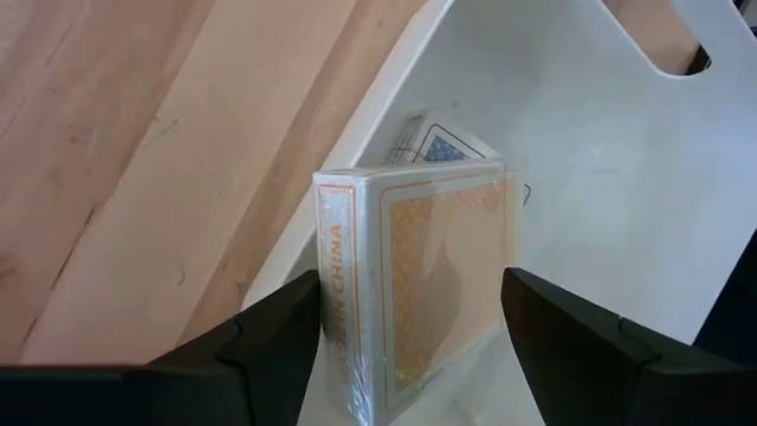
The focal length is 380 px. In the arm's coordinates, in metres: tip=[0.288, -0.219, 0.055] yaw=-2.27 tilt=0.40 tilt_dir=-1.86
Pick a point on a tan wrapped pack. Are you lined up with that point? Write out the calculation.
Tan wrapped pack: pixel (413, 272)
Going straight down, the gripper lands at: (417, 283)
Gap right in the picture ≈ -0.005 m
Gap up in the picture ≈ 0.005 m
Picture right, in the arm's axes = (cos(yaw), sin(yaw)) = (cos(-2.27), sin(-2.27)) = (-0.644, -0.765)
Picture up, in the arm's axes = (-sin(yaw), cos(yaw)) = (0.765, -0.644)
Move = gap right × picture right + gap up × picture up = -0.005 × (-0.644, -0.765) + 0.005 × (0.765, -0.644) = (0.007, 0.001) m
Goal = tip + move = (0.288, -0.219) + (0.007, 0.001) = (0.295, -0.218) m
Length of the move = √(0.007² + 0.001²) = 0.007 m
Lined up (within 0.02 m)? 0.007 < 0.02, so yes
